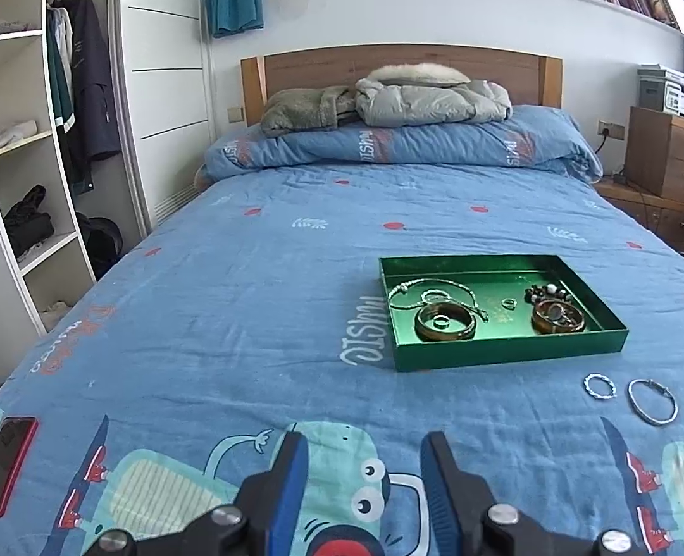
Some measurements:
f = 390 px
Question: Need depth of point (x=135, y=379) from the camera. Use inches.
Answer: 17.3 inches

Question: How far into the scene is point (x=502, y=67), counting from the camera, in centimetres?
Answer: 157.3 centimetres

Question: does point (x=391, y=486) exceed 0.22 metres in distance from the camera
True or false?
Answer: true

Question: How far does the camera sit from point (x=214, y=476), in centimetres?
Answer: 30.9 centimetres

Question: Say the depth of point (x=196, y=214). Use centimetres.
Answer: 106.2 centimetres

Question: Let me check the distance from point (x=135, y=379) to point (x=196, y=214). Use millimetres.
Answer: 711 millimetres

